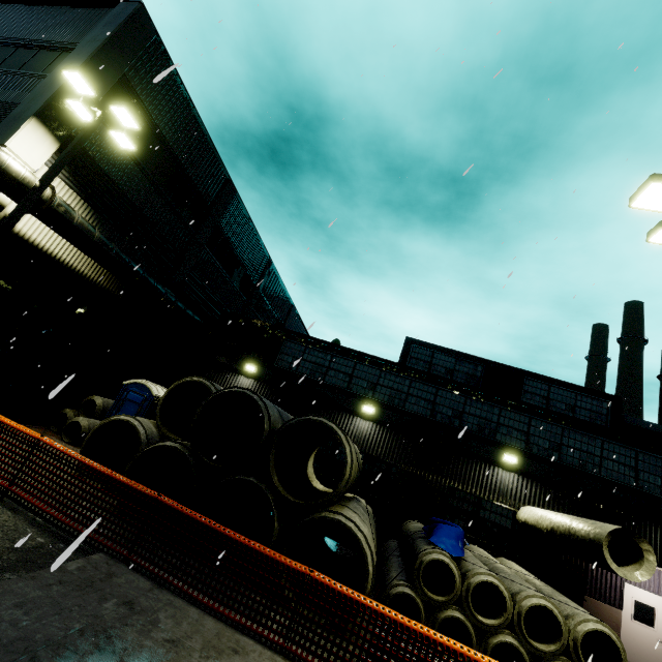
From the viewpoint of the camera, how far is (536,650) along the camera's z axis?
6.93m

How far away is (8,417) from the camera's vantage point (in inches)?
476

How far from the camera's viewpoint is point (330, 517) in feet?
23.0

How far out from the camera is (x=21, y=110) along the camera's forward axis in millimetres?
10297

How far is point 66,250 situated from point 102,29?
787cm

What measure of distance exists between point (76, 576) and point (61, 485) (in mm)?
2162

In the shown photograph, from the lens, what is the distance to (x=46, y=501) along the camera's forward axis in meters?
6.25

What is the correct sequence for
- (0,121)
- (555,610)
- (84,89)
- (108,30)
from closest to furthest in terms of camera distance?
1. (555,610)
2. (84,89)
3. (0,121)
4. (108,30)

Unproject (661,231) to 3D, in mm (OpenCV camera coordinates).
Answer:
(7235, -2185, 7246)

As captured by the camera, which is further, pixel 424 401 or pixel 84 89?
pixel 424 401

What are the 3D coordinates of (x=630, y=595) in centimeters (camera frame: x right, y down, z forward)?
(1161, 1025, 1284)

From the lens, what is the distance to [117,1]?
1234 centimetres

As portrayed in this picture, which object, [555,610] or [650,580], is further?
[650,580]

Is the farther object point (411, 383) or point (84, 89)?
point (411, 383)

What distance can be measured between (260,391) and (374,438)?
19.0ft

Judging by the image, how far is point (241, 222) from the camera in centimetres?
2197

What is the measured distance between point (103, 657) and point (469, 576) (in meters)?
7.17

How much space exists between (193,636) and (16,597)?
2.24m

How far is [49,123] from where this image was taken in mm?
10516

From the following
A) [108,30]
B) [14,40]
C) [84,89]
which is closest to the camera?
[84,89]

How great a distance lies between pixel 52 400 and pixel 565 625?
17596mm

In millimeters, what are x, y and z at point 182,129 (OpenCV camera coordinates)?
(-6979, -9459, 15562)

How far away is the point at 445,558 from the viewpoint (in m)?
7.73
